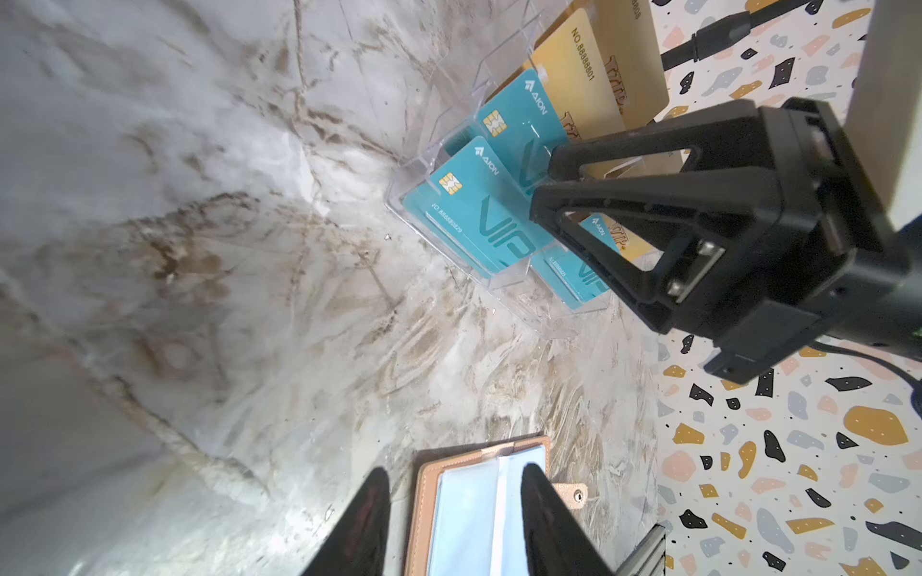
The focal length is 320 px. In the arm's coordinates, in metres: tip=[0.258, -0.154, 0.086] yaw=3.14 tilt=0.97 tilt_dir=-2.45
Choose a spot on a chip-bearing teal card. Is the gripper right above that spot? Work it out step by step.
Chip-bearing teal card: at (468, 202)
Going straight down, the gripper lands at: (322, 436)
Gap right in the image ≈ 0.065 m
Gap up in the image ≈ 0.110 m
Image right, in the arm's axes = (cos(yaw), sin(yaw)) = (cos(3.14), sin(3.14)) = (-1.000, 0.002)
Image up, in the arm's axes = (-sin(yaw), cos(yaw)) = (-0.002, -1.000)
Move = gap right * image right + gap up * image up = 0.065 * (-1.000, 0.002) + 0.110 * (-0.002, -1.000) = (-0.065, -0.110) m
New position = tip + move = (0.258, -0.154) + (-0.065, -0.110) = (0.193, -0.264) m
Length of the move = sqrt((-0.065)^2 + (-0.110)^2) = 0.128 m
Lined up (within 0.02 m)? 0.128 >= 0.02, so no
